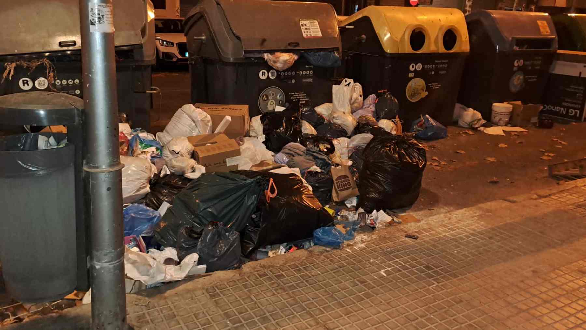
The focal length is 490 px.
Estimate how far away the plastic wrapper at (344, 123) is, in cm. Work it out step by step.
Opposite edges: (332, 112), (353, 129)
Physical span: about 28.5 cm
Apparent span = sqrt((353 - 332)^2 + (129 - 112)^2) = 27 px
Depth = focal length * physical span / apparent span = 490 * 28.5 / 27 = 517.2 cm
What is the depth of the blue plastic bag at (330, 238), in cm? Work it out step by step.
Opposite edges: (312, 236), (344, 236)
Physical span: about 20.9 cm
Apparent span = 344 - 312 = 32 px
Depth = focal length * physical span / apparent span = 490 * 20.9 / 32 = 320.0 cm
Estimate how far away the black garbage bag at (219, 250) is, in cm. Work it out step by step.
Opposite edges: (216, 222), (216, 271)
Physical span: about 28.6 cm
Apparent span = 271 - 222 = 49 px
Depth = focal length * physical span / apparent span = 490 * 28.6 / 49 = 286.0 cm
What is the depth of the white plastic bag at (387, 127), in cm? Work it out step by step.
Opposite edges: (377, 122), (396, 130)
Physical span: about 22.3 cm
Apparent span = sqrt((396 - 377)^2 + (130 - 122)^2) = 21 px
Depth = focal length * physical span / apparent span = 490 * 22.3 / 21 = 520.3 cm
